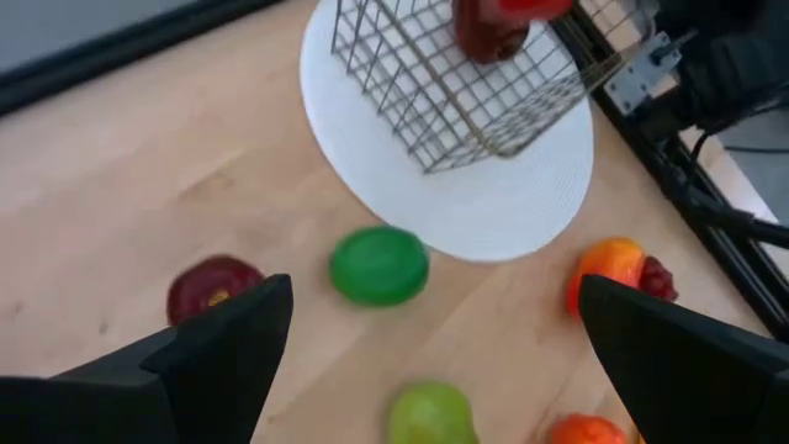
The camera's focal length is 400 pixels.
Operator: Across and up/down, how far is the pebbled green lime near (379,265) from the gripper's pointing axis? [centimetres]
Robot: 2.5 centimetres to the left and 7.9 centimetres down
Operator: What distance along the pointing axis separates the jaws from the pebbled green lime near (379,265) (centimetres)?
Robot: Around 18.3 centimetres
